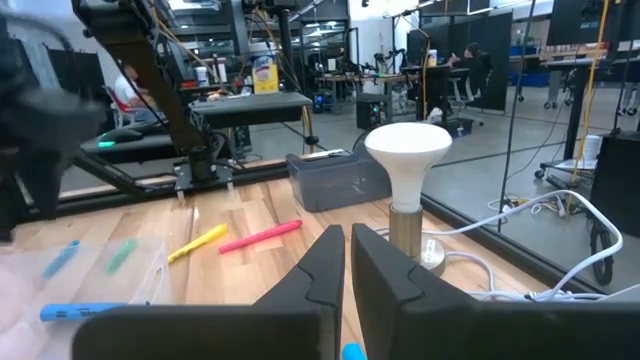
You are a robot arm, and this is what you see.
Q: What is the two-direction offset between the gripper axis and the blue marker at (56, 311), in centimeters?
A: 29.6 cm left, 20.0 cm down
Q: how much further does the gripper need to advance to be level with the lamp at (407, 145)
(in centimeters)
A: 23.1 cm
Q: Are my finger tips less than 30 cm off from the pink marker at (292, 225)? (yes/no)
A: No
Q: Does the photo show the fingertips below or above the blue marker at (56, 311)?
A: Above
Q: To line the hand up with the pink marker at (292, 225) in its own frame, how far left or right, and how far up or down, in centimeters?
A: 5.1 cm left, 19.5 cm down
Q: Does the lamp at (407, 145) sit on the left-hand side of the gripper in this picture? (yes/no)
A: No
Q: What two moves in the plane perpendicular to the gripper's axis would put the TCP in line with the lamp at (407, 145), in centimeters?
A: 8.3 cm right, 2.7 cm down
